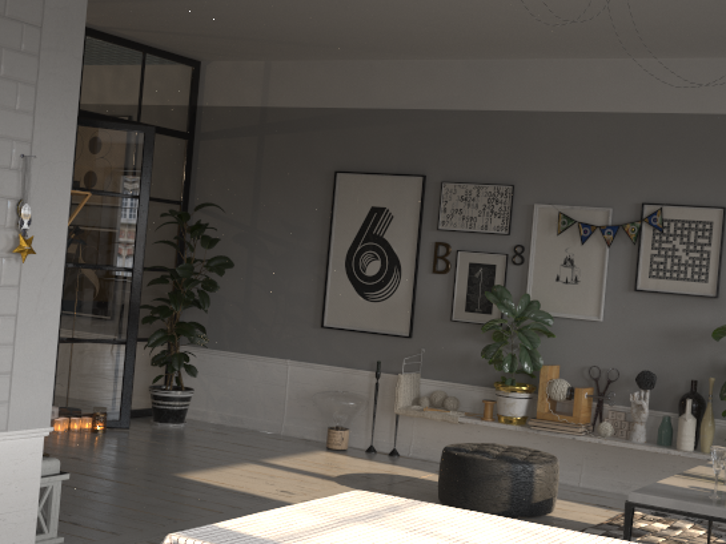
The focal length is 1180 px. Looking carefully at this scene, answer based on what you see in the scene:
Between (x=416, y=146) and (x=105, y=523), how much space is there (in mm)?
4021

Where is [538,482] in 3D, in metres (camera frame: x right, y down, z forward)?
(1.03, 1.24, 6.88)

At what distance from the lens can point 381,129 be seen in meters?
9.11

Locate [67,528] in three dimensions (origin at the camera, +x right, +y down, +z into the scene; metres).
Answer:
(-1.44, 1.26, 5.89)

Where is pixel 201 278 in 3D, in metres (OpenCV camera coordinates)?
(-1.34, 0.06, 9.99)

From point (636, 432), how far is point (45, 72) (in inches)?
179

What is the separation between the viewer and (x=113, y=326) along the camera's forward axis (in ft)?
29.6

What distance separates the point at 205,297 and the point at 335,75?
6.64ft

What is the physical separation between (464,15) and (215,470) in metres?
3.31

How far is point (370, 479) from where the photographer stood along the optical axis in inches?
307

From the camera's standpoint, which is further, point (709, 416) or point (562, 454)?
point (562, 454)

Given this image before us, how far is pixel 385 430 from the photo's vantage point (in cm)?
899

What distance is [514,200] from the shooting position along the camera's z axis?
8491 mm

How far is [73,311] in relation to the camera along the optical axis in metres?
8.98

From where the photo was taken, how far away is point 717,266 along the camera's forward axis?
25.1ft

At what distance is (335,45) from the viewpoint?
343 inches

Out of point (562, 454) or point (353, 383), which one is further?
point (353, 383)

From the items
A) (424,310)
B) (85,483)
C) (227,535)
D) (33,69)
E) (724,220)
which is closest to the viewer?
(227,535)

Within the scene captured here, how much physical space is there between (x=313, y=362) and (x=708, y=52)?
12.6 ft

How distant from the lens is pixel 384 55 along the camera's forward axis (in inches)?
351

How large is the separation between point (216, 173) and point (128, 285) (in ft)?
4.60

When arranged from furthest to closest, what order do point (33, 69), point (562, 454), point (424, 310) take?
point (424, 310)
point (562, 454)
point (33, 69)

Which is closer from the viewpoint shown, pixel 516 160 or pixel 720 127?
pixel 720 127
